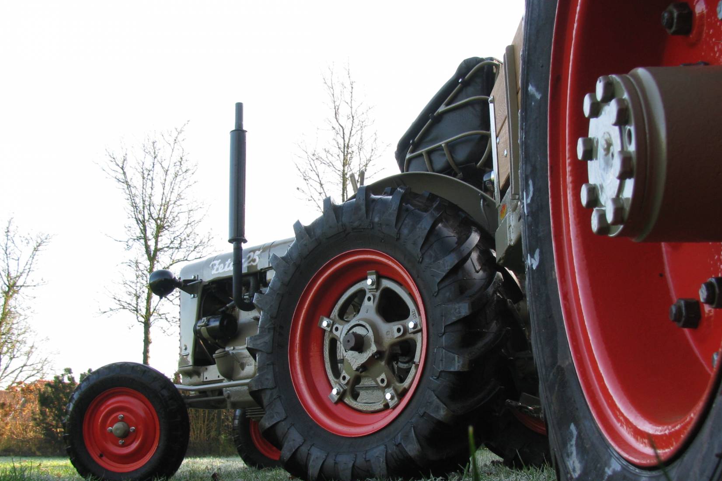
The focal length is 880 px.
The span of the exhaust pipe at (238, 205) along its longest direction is 1.05 meters.
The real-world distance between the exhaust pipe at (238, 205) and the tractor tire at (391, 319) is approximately 1.20 meters.
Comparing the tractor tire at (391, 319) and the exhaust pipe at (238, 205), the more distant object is the exhaust pipe.
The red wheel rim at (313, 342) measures 0.77 meters across.
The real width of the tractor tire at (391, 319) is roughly 1.18 meters.
